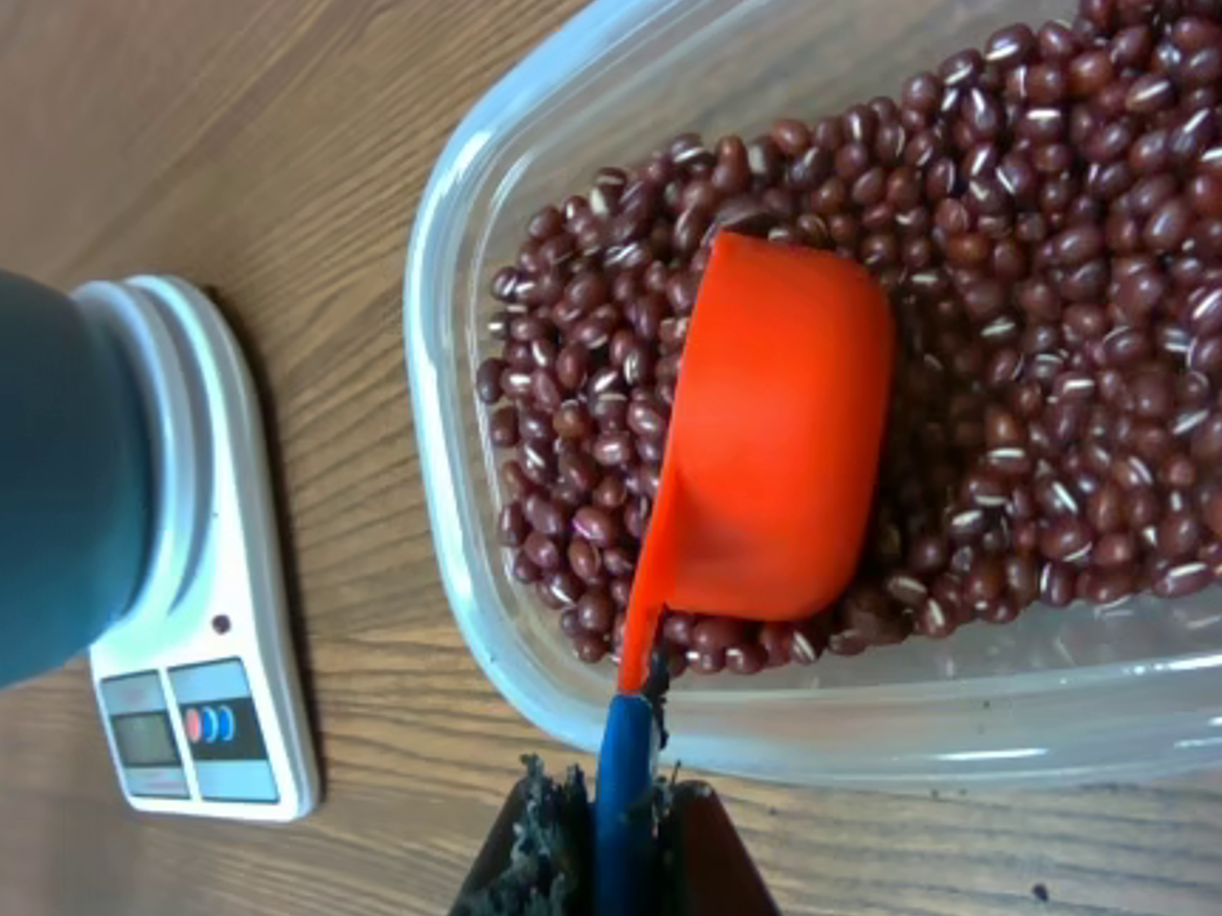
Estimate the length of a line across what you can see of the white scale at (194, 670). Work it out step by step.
Actual span: about 21.1 cm
Edges: (133, 278), (219, 816)
Span in pixels = sqrt((219 - 133)^2 + (816 - 278)^2) = 545 px
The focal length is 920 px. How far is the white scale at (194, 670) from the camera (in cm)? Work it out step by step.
Distance from the camera = focal length * actual span / span in pixels = 920 * 21.1 / 545 = 35.6 cm
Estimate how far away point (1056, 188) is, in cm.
14.7
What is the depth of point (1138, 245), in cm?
14.1
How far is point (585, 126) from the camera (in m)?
0.16
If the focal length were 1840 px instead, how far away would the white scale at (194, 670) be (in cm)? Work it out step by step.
Distance from the camera = focal length * actual span / span in pixels = 1840 * 21.1 / 545 = 71.2 cm
